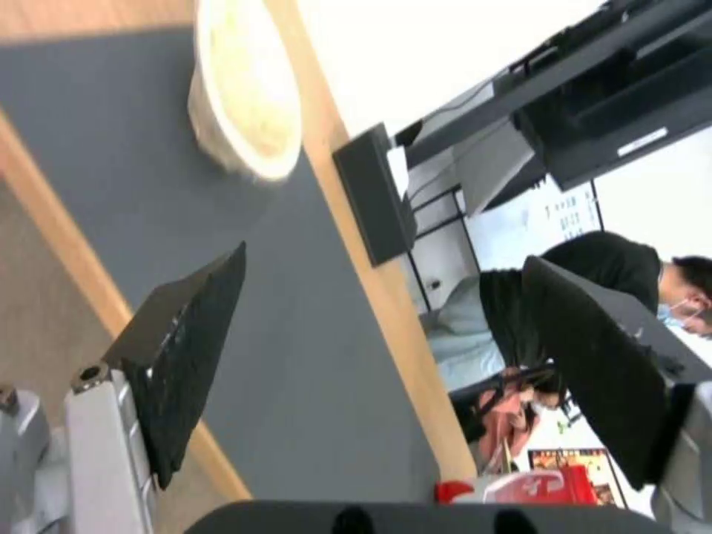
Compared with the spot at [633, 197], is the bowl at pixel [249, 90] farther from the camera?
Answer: No.
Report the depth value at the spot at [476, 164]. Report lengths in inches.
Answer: 75.5 inches.
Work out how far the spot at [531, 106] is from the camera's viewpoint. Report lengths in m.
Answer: 0.917 meters.
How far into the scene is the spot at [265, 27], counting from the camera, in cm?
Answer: 42.8 centimeters.
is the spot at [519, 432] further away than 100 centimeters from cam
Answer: Yes.
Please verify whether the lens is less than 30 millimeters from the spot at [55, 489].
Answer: No.
